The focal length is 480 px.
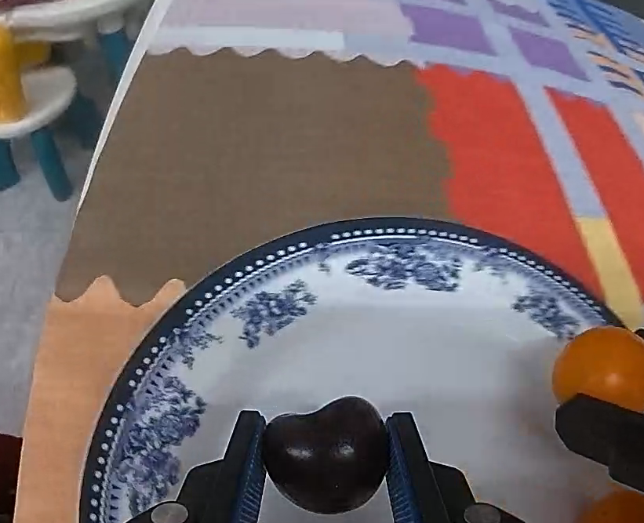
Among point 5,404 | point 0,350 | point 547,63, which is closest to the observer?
point 547,63

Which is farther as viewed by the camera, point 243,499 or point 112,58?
point 112,58

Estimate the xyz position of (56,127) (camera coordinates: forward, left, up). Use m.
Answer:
(1.148, 0.726, 0.383)

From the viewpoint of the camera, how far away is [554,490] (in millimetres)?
140

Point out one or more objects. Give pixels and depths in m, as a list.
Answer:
- small orange fruit (623,521): 0.113 m

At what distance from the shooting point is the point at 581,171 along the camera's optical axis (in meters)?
0.246

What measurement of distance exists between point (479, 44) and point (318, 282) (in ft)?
0.819

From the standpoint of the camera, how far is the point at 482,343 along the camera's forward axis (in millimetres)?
169

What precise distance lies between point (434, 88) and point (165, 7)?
0.196 metres

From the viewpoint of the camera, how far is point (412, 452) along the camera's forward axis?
96 mm

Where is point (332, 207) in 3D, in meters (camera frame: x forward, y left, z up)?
(0.204, -0.005, 0.023)

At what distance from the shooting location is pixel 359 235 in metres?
0.179

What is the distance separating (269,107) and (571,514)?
0.742ft

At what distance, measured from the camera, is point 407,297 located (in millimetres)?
174

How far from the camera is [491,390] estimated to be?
0.159 metres

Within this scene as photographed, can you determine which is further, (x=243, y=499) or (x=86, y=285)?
(x=86, y=285)

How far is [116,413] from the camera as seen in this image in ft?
0.426
